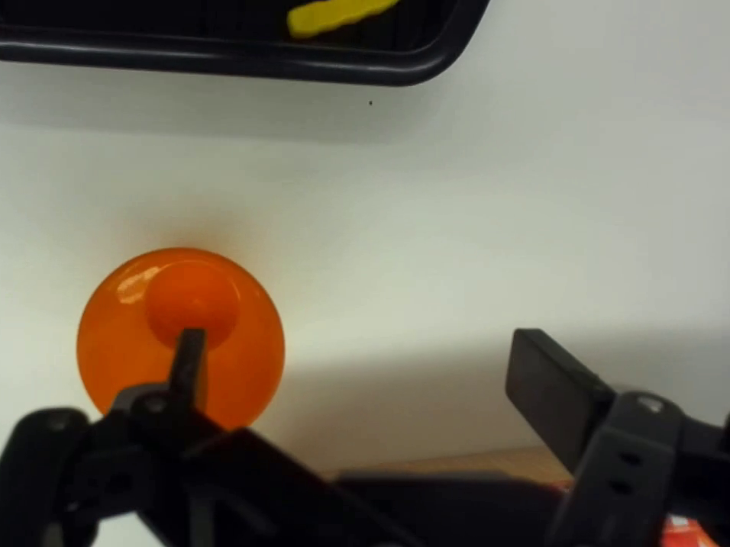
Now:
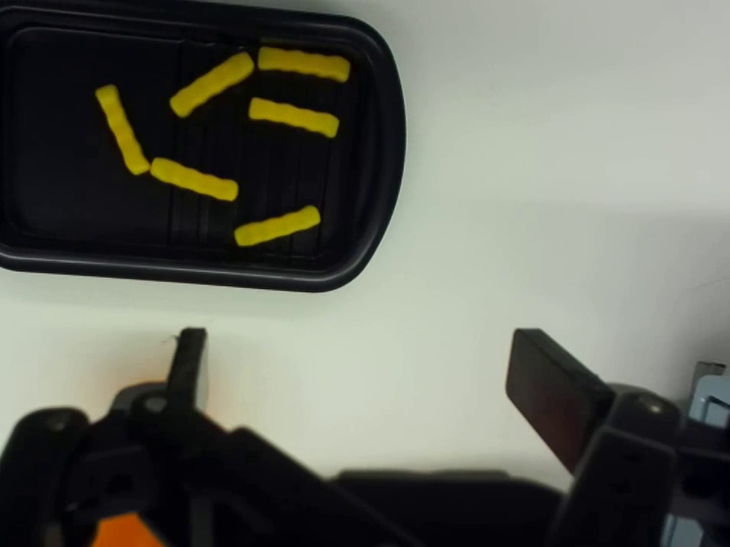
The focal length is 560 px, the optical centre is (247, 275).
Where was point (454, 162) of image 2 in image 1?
out of view
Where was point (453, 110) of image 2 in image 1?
out of view
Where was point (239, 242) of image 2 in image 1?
[295, 28]
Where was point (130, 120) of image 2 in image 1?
out of view
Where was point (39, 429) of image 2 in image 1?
on the gripper
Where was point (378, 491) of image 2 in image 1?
on the gripper
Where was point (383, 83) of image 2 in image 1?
out of view
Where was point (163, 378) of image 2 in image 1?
[195, 227]
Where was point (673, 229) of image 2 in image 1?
out of view
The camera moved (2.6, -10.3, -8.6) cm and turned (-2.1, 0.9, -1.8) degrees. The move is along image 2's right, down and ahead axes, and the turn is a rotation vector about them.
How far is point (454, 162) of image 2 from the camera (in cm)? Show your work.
Match in image 1: out of view, so can't triangulate
Depth: about 35.2 cm
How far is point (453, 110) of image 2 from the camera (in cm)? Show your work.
Match in image 1: out of view, so can't triangulate
Depth: about 34.5 cm
